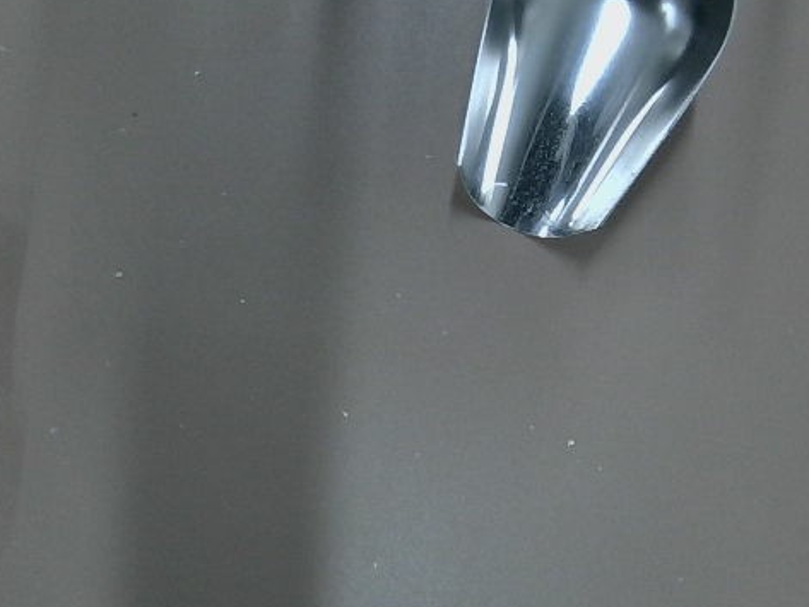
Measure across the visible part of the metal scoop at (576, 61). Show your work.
Actual size ≈ 9.4 cm
Edges: (482, 40), (698, 90)
Size in the image = √((698 - 482)² + (90 - 40)²) = 222 px
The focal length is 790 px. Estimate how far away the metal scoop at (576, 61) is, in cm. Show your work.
Depth = focal length · actual size / size in the image = 790 · 9.4 / 222 = 33.5 cm
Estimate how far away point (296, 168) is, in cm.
35.5
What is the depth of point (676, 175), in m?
0.361
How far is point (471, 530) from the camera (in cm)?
36.0
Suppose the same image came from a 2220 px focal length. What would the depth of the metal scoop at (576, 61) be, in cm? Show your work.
Depth = focal length · actual size / size in the image = 2220 · 9.4 / 222 = 94.0 cm
